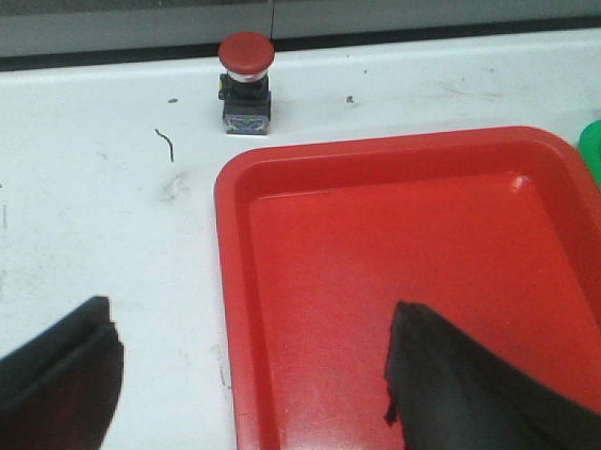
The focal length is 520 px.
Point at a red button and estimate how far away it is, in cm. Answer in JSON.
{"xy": [246, 53], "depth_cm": 35.5}
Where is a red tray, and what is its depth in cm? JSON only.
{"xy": [474, 225], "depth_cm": 37.7}
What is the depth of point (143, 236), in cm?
36.7
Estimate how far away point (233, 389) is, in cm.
29.0
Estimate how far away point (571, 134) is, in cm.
42.3
